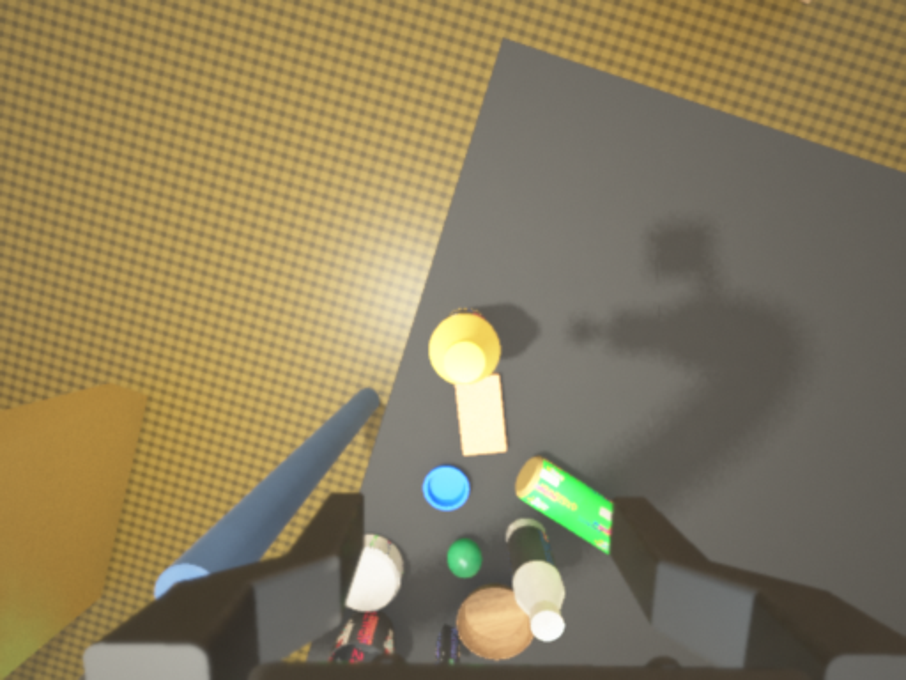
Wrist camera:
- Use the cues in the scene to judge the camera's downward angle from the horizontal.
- 83 deg
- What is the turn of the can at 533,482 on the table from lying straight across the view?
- 33 deg
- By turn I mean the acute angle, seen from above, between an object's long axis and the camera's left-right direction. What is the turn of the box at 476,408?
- 84 deg
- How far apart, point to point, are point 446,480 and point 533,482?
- 4.5 inches
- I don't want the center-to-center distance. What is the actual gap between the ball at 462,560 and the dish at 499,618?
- 1.0 inches
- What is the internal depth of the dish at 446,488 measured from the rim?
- 0.5 inches
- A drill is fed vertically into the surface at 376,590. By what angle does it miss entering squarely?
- 0 deg
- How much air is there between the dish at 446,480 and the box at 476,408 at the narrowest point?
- 0.8 inches
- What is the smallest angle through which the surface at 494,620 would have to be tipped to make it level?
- 0 deg
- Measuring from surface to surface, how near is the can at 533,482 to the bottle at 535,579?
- 1.0 inches
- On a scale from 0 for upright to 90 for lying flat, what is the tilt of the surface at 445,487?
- 89 deg
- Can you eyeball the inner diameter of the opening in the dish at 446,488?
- 1.9 inches
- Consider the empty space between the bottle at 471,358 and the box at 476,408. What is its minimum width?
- 0.8 inches
